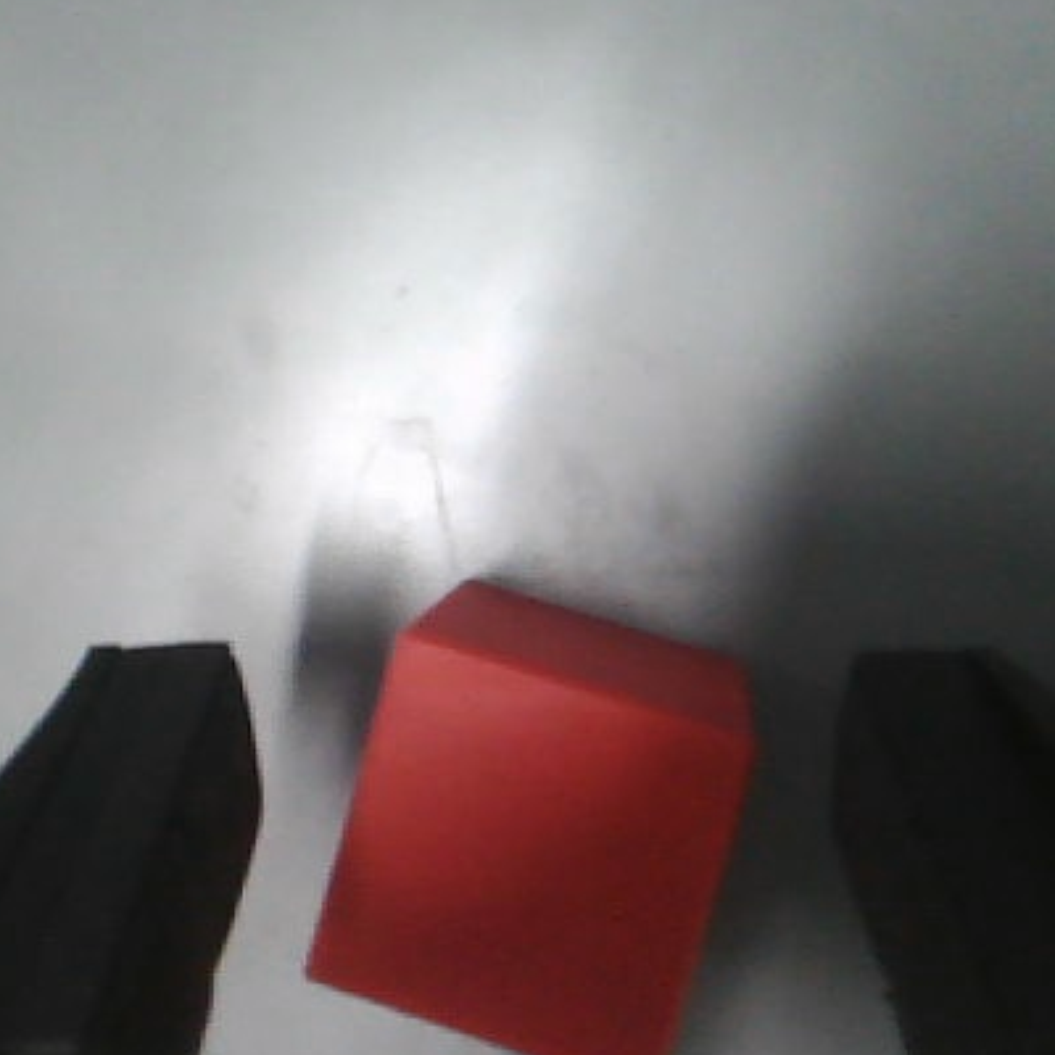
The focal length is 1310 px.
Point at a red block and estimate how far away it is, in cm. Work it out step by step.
Position in the image: (555, 774)
Edge pixels: (359, 777), (718, 883)
Apparent span = √((718 − 359)² + (883 − 777)²) = 374 px
Physical span ≈ 3.6 cm
Depth = focal length × physical span / apparent span = 1310 × 3.6 / 374 = 12.6 cm
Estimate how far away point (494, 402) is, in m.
0.168
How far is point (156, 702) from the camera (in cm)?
10.6
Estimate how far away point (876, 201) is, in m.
0.160
